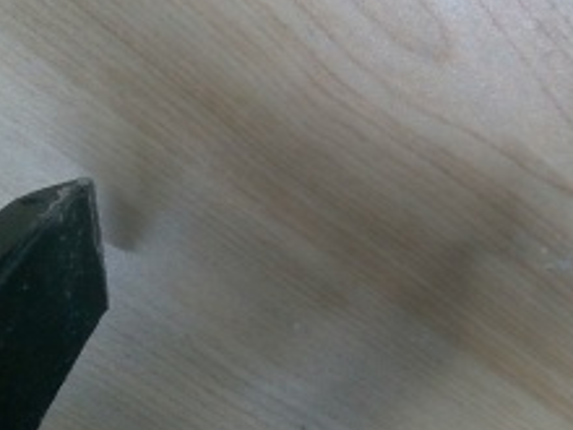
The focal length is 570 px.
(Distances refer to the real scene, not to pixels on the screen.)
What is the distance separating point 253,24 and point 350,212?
3.9 centimetres

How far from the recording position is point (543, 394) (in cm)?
12.5

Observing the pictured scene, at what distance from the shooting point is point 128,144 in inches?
4.00

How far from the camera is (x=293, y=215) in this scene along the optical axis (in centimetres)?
10.8

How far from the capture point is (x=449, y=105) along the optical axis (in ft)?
0.33

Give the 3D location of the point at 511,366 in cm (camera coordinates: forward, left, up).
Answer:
(12.2, -4.9, -3.3)

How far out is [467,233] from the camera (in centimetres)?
11.1

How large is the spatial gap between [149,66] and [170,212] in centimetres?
2.7

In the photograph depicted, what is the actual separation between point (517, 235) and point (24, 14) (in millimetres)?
98

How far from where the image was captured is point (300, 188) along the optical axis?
0.347ft

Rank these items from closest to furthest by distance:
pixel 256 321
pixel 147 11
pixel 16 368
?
pixel 16 368, pixel 147 11, pixel 256 321

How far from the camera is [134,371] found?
0.390 feet

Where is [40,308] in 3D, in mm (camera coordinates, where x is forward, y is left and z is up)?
(72, 30, -11)

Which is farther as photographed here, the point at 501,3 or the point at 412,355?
the point at 412,355

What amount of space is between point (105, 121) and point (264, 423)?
71mm

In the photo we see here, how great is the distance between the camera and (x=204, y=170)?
0.341 ft

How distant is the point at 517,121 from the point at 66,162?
0.08 m

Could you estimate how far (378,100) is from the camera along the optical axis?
0.10 m

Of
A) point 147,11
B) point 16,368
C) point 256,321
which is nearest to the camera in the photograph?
point 16,368

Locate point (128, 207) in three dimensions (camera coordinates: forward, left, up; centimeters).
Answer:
(10.6, 2.9, 0.2)

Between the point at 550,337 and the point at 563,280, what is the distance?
0.045ft

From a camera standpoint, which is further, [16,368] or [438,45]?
[438,45]

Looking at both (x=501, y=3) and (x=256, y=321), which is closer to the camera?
(x=501, y=3)
